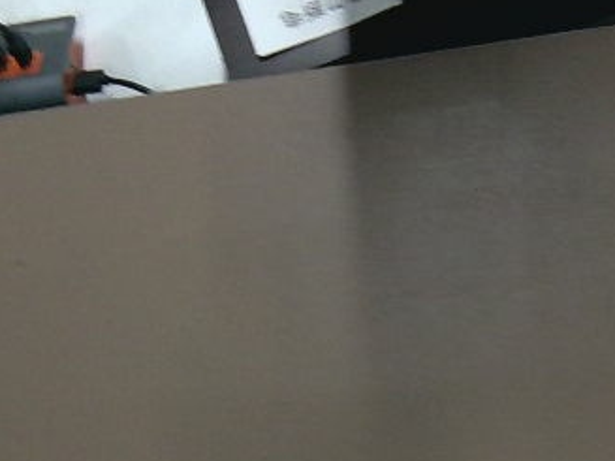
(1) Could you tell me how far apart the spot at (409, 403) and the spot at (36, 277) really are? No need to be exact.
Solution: 18 cm
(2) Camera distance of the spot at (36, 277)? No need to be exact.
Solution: 42 cm
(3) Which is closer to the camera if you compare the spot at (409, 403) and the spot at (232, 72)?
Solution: the spot at (409, 403)
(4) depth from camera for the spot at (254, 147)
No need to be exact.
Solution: 42 cm
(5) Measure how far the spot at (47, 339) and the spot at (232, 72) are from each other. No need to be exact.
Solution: 17 cm
